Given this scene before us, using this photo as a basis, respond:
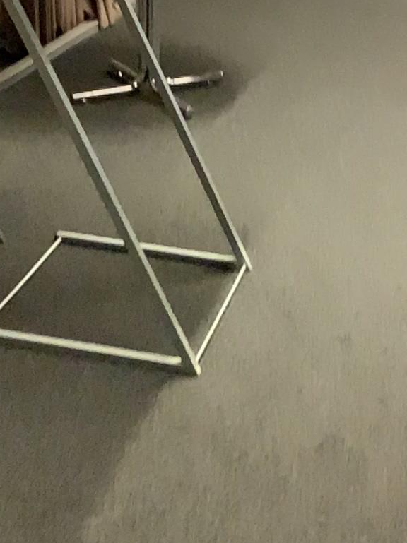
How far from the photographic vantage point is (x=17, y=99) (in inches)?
171

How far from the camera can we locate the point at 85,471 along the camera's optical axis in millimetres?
2406

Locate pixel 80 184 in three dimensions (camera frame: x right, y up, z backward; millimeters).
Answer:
(-403, 285, -3715)

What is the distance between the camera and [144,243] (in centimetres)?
326

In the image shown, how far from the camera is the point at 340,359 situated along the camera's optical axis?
9.24ft

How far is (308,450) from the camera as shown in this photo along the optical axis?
249 centimetres

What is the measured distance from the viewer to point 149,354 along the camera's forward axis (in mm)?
2798

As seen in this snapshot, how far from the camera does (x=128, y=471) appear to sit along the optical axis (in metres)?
2.41

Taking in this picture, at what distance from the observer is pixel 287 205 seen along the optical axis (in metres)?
3.61

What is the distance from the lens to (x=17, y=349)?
2.81 meters
